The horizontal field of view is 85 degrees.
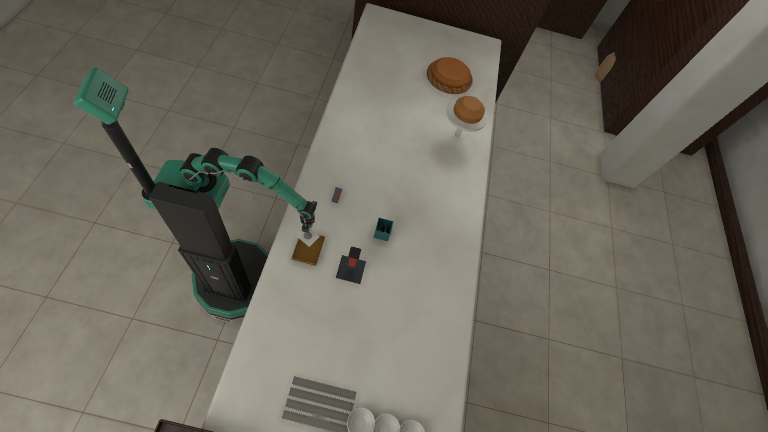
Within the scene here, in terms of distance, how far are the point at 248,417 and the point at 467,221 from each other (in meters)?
1.587

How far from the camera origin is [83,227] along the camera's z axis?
123.00 inches

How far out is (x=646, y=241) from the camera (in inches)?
151.96

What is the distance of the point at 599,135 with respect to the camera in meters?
4.444

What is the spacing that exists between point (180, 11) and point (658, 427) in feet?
18.789

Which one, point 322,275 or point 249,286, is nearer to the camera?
point 322,275

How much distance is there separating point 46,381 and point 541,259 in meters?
3.676

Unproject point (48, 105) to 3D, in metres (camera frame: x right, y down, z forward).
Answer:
(-2.891, -0.952, 3.589)

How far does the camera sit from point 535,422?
9.656 feet

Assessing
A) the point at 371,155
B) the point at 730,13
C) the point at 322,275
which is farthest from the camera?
the point at 730,13

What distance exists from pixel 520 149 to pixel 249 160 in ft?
10.335

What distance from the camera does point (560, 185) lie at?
13.214 feet

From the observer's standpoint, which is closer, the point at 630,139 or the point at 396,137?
the point at 396,137

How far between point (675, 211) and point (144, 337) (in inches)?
186.74

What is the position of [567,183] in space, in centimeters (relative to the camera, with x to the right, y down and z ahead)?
(178.6, -31.6, 405.3)

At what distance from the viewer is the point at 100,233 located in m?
3.122

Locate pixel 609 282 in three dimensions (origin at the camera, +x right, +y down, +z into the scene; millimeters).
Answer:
(1943, 573, 3587)

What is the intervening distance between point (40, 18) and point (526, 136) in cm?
493.2

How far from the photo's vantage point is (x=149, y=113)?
370.7 centimetres

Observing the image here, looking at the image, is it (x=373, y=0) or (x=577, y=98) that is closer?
(x=373, y=0)

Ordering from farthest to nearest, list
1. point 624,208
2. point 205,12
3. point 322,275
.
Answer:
point 205,12 → point 624,208 → point 322,275

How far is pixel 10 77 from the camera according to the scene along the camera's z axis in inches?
144.41

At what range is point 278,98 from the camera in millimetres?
4017
